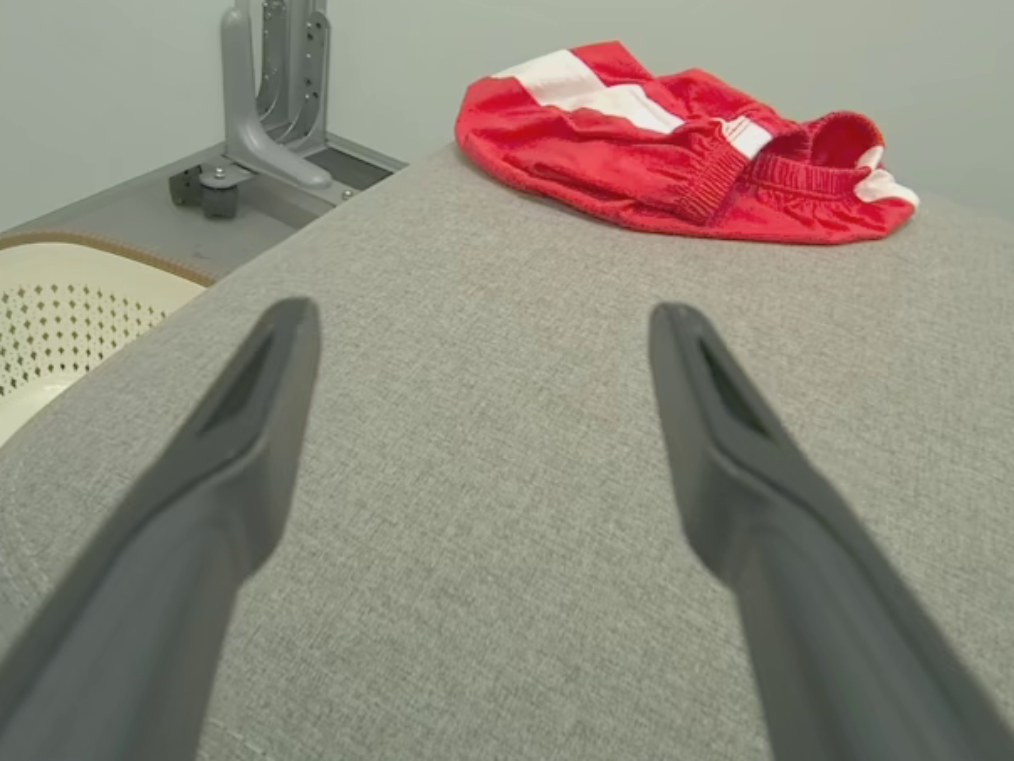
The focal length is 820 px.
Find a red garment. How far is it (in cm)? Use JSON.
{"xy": [663, 153], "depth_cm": 41.3}
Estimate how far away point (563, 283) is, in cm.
35.5
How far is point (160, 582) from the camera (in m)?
0.068
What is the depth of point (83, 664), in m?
0.061
